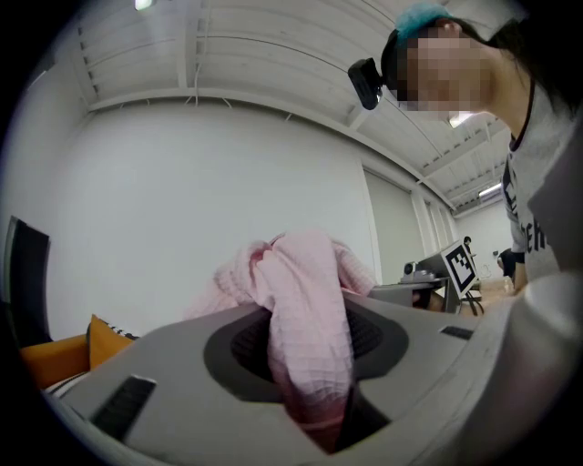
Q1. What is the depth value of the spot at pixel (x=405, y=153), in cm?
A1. ~166.7 cm

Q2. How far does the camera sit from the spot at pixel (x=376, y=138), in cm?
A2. ~154.0 cm

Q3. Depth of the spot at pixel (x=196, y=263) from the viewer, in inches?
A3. ~26.9 in

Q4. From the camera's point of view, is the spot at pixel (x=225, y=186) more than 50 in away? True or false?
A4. False

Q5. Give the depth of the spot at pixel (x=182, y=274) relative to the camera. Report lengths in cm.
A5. ~63.6 cm

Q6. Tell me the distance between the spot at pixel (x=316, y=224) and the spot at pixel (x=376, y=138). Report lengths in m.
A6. ~1.656 m

